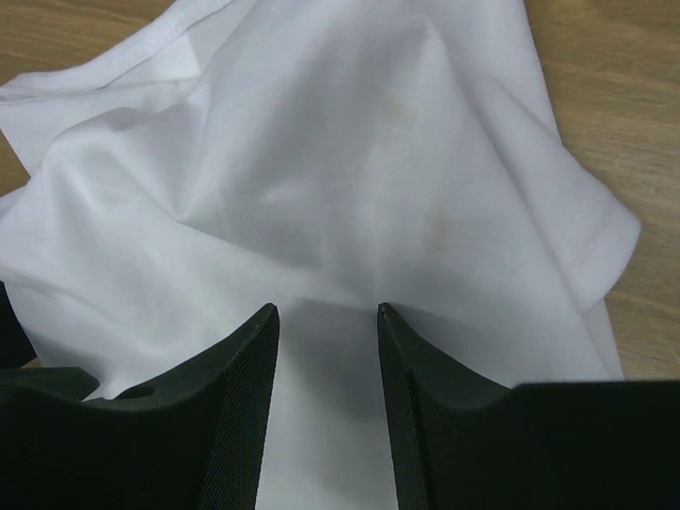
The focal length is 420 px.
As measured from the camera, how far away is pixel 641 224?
13.1 cm

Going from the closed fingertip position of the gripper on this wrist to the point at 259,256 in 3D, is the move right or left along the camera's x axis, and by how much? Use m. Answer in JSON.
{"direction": "left", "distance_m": 0.026}

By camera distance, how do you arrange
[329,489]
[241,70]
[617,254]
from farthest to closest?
[329,489] > [241,70] > [617,254]

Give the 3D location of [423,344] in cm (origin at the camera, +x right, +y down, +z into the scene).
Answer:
(2.0, 2.2, 10.3)

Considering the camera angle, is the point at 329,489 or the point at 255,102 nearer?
the point at 255,102

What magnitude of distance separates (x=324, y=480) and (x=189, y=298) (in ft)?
0.310

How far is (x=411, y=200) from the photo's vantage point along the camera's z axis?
5.67 inches

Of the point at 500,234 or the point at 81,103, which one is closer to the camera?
the point at 500,234

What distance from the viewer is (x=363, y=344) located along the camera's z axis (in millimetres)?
163

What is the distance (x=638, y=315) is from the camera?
5.32 inches

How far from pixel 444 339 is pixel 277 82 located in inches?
4.22

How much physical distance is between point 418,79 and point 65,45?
18.0cm

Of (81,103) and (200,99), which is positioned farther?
(81,103)

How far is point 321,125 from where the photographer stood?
5.86 inches

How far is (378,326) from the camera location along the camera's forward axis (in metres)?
0.146

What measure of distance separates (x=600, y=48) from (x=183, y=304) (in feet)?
0.566

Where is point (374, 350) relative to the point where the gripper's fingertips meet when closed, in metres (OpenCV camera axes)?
(0.018, 0.016, 0.013)

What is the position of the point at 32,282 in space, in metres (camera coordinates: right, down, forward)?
(-0.134, 0.011, 0.177)

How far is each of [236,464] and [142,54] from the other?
0.178 m

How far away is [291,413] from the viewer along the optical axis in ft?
0.569

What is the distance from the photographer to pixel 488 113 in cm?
13.4

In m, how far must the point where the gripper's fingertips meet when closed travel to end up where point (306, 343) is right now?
0.026

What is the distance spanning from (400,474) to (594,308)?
0.085m

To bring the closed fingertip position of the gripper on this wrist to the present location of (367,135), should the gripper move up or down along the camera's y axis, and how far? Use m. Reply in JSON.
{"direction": "up", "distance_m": 0.063}

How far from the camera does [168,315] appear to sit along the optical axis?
0.566 feet

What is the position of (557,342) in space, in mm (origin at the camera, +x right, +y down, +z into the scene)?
(68, 27, 132)

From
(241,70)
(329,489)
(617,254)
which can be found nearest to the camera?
(617,254)
